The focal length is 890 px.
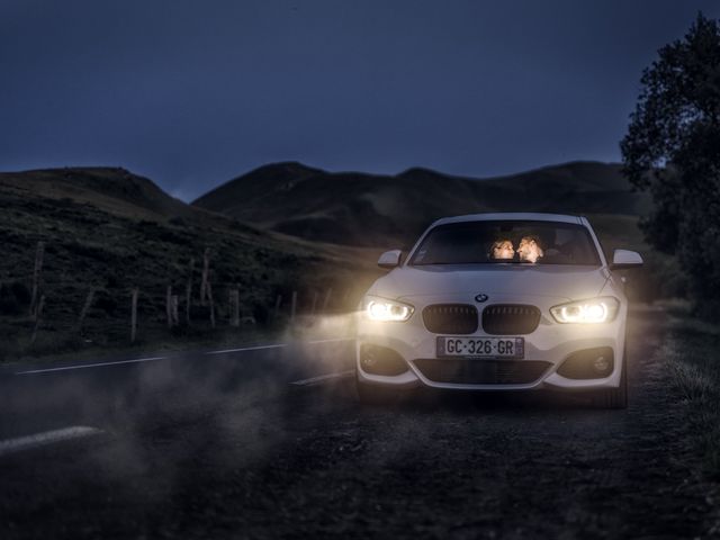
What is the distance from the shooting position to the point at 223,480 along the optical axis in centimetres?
475

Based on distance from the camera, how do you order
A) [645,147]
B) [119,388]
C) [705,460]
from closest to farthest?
[705,460], [119,388], [645,147]

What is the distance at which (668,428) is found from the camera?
6.56 metres

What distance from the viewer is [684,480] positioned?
190 inches

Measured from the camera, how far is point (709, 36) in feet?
84.0

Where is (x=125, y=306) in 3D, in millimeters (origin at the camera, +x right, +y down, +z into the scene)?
(-9165, 1429, 34781)

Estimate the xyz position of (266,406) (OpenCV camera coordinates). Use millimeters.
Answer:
(-807, 1174, 7645)

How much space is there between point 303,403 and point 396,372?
101cm

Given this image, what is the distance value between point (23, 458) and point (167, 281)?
40.2 meters

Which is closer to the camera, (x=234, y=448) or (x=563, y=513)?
(x=563, y=513)

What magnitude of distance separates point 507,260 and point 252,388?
9.32 feet

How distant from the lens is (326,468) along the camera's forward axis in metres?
5.12

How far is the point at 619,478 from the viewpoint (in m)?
4.91

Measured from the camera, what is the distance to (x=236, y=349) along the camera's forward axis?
47.5 feet

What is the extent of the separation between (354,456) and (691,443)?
221cm

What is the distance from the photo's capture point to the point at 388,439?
609 centimetres

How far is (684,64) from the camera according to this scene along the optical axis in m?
26.0

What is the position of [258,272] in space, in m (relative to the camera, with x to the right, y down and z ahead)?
(-6.74, 0.19, 58.97)

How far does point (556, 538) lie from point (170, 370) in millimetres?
7828

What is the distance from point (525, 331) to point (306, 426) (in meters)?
1.94

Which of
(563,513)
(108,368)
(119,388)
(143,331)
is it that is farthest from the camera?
(143,331)

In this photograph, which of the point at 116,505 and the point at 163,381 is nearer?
the point at 116,505

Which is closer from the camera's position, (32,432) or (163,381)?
(32,432)
